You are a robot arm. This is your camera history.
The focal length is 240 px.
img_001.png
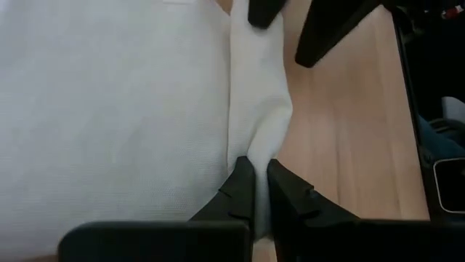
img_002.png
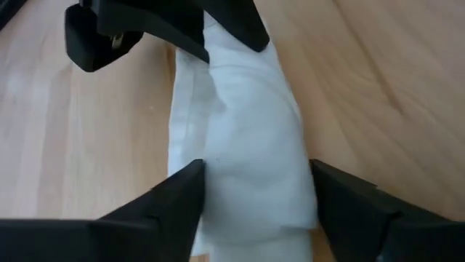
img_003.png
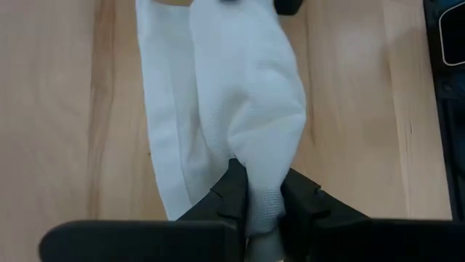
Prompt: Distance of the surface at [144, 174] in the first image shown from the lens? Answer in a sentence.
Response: It's about 3.9 inches away.

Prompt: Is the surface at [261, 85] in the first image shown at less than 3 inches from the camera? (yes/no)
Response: no

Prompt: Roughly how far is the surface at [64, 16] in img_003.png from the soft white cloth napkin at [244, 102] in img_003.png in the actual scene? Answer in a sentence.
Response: They're about 3.5 inches apart.

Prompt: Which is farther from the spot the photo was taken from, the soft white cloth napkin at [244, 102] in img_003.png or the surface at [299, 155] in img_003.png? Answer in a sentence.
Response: The surface at [299, 155] in img_003.png is further away.

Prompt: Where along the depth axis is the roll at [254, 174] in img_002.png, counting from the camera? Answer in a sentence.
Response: The roll at [254, 174] in img_002.png sits about 3.9 inches away.

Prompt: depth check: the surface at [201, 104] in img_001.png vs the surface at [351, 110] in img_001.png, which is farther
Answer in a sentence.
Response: I'd go with the surface at [351, 110] in img_001.png.

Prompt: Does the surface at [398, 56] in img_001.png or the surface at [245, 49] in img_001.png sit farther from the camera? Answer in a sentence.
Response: My answer is the surface at [398, 56] in img_001.png.

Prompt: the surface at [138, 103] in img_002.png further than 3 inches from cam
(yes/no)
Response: yes

